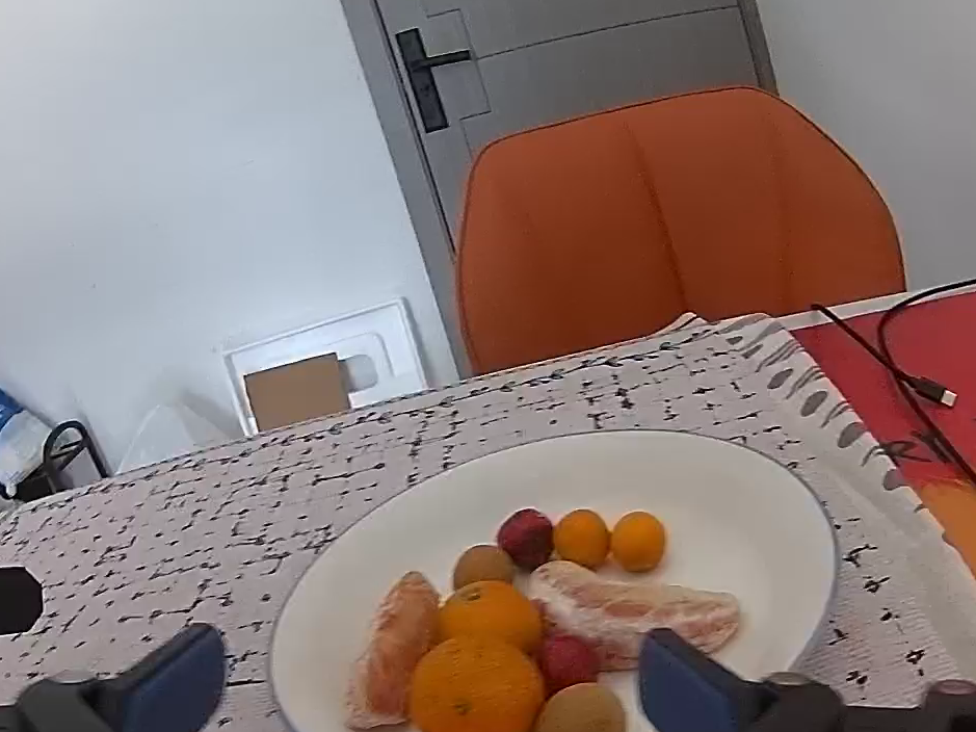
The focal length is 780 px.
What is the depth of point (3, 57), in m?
1.561
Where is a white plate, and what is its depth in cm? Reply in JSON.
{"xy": [748, 531], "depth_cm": 27.8}
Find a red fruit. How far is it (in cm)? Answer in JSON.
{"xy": [529, 536], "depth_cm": 31.9}
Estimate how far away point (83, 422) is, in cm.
196.7
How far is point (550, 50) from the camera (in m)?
1.503
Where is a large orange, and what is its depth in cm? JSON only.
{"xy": [477, 696], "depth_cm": 22.4}
